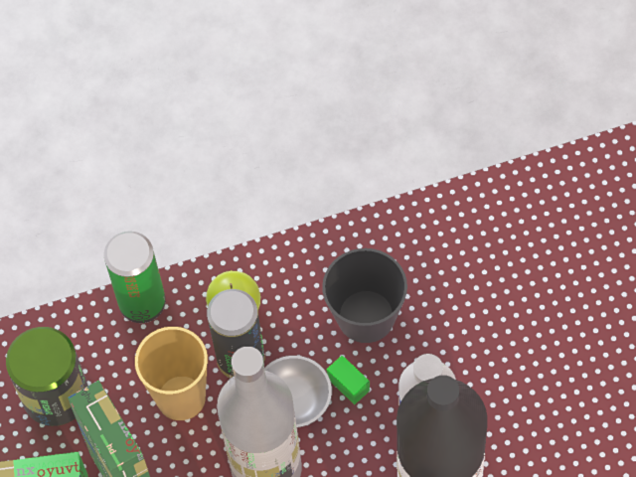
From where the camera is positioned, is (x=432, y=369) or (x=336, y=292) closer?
(x=432, y=369)

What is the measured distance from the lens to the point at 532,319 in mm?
2336

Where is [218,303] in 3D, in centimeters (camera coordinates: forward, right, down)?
(221.2, -10.5, 6.8)

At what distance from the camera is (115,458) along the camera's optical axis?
6.883 feet

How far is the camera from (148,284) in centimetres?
227.0

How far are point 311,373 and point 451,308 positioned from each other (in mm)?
175

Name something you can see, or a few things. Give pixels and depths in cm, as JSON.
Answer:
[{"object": "bottle", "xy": [258, 420], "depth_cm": 207.1}, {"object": "block", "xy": [348, 380], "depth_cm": 228.1}]

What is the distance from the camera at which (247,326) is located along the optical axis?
7.223 feet

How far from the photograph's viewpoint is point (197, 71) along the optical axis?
3.433 meters

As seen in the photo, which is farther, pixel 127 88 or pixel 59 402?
pixel 127 88

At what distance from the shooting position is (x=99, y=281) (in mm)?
3276

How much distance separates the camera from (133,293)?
227.5 centimetres

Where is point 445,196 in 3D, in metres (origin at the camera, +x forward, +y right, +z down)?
(2.406, 0.145, -0.048)

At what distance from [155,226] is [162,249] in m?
0.043

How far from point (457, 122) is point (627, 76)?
287 millimetres

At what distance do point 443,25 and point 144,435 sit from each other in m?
1.346

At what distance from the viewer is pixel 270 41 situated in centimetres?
345.2

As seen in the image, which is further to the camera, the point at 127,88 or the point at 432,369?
the point at 127,88
